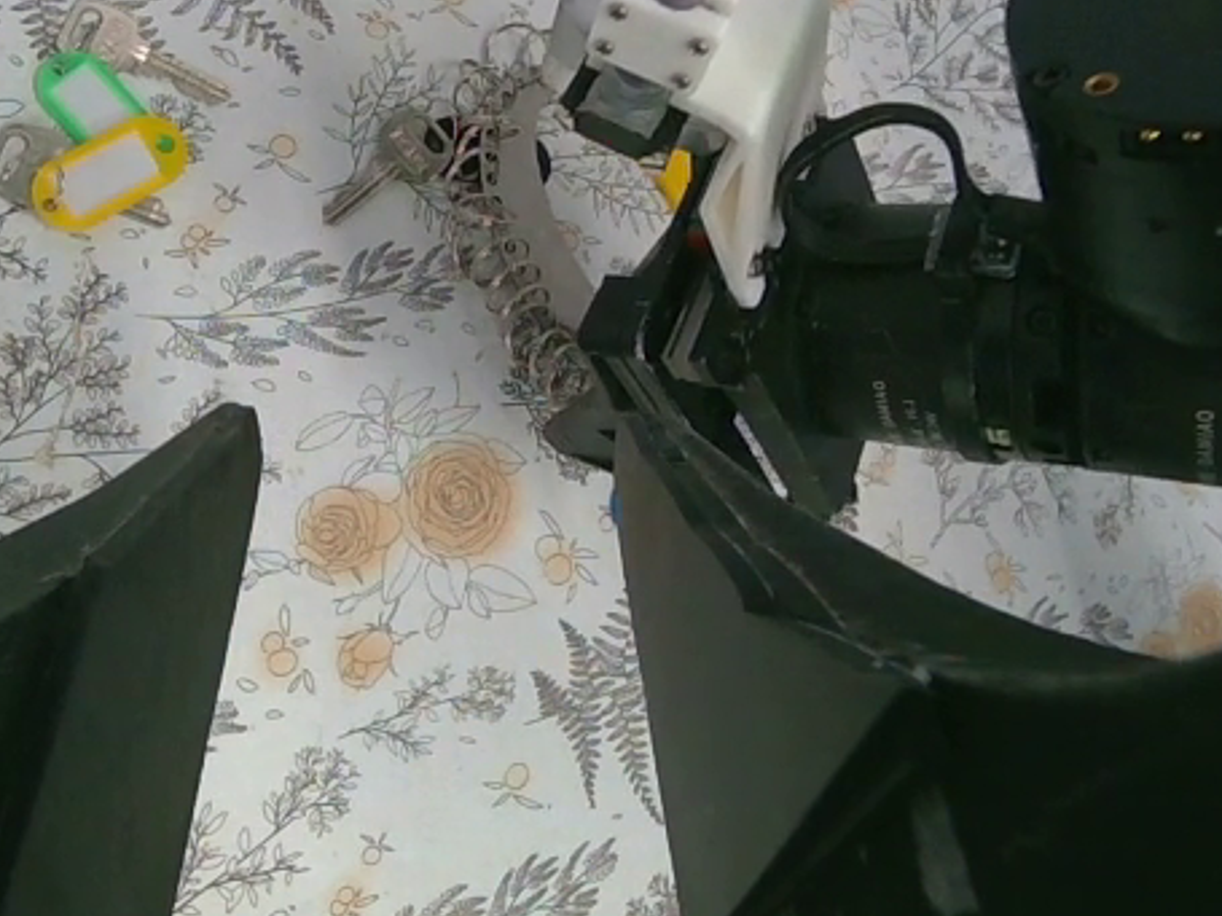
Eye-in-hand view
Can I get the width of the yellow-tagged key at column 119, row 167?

23 millimeters

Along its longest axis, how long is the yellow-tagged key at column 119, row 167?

47 millimeters

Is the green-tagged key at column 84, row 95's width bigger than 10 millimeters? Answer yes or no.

yes

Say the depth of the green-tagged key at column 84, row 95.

308 millimeters

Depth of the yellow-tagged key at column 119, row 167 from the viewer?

307 millimeters

